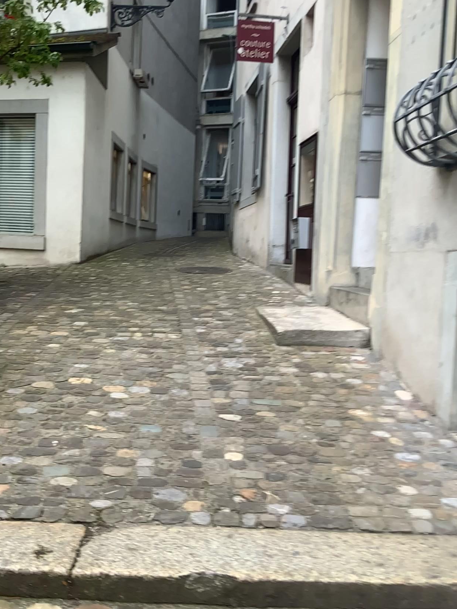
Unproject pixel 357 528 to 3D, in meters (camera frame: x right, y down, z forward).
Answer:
(0.46, 0.80, 2.17)

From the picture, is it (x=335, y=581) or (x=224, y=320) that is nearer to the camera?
(x=335, y=581)

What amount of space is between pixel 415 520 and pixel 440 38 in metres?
2.48

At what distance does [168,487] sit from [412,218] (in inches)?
83.0

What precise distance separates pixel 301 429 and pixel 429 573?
1.06 metres

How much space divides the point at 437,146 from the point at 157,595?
231 centimetres

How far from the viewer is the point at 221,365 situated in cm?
374

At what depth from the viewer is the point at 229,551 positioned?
6.50 feet

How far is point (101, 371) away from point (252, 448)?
117 centimetres

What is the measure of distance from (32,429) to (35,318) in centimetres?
188

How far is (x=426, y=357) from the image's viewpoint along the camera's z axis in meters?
3.26

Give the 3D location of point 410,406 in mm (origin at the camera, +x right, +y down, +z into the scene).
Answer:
(1003, 565, 3320)

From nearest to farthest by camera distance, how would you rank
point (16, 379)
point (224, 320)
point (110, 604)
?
point (110, 604) → point (16, 379) → point (224, 320)

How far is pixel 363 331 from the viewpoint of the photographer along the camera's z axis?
4.22 m

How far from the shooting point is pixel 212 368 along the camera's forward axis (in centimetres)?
368

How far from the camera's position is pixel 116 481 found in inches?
92.7

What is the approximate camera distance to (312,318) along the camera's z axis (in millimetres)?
4546

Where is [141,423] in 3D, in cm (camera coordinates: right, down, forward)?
(-42, 57, 286)

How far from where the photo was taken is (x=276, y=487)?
7.89 feet

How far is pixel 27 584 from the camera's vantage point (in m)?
1.81

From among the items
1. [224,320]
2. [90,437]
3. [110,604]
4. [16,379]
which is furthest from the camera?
[224,320]

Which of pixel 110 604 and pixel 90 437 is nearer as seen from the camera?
pixel 110 604
